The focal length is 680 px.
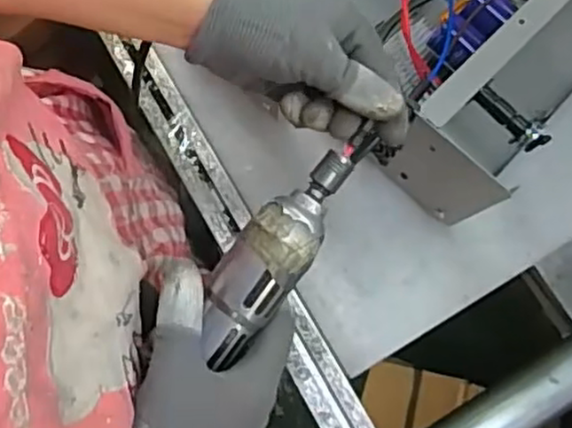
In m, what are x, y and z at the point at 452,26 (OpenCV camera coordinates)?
(0.127, -0.144, 0.516)

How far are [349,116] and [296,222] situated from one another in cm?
7.0

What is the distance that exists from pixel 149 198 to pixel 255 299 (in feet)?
0.512

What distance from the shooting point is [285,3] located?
1.191ft

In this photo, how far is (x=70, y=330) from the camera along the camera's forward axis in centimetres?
30.9

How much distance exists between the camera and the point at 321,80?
1.212ft

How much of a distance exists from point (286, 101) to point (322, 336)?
28.6 cm

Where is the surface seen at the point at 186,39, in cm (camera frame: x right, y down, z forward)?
(-5.6, -9.9, 37.2)

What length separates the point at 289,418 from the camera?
4.481ft

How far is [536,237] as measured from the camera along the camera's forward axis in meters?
0.636

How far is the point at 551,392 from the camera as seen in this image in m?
0.632

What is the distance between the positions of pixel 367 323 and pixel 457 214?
12.4 centimetres

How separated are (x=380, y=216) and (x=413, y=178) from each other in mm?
59

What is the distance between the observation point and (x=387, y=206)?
64.0cm

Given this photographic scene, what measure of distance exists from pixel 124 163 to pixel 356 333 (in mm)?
273

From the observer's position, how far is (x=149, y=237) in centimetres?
46.7

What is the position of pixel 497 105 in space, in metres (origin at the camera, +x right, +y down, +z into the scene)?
(0.160, -0.084, 0.526)

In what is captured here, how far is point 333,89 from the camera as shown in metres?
0.373
